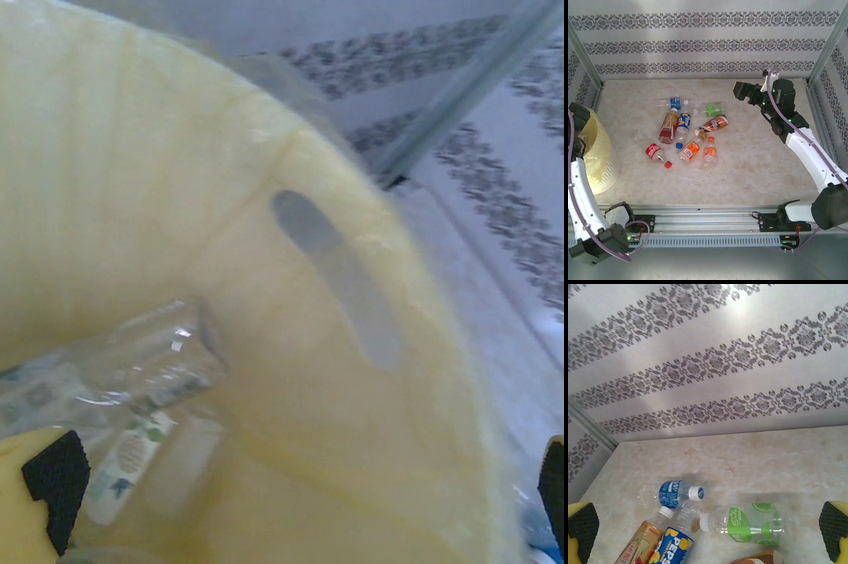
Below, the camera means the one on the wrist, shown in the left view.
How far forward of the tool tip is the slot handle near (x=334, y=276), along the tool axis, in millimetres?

117mm.

